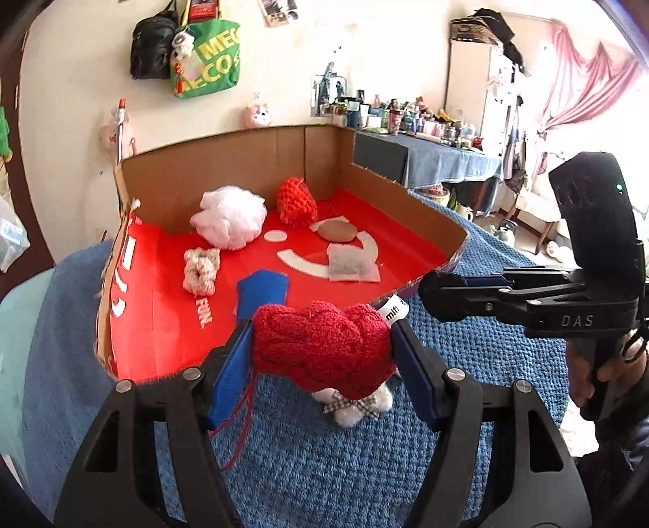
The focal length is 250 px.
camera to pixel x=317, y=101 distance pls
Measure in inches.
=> 49.6
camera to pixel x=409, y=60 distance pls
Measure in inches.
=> 53.2
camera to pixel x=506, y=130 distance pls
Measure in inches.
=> 61.9
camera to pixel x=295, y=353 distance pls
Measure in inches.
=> 3.9
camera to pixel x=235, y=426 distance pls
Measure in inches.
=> 5.6
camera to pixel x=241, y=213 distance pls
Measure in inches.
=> 11.3
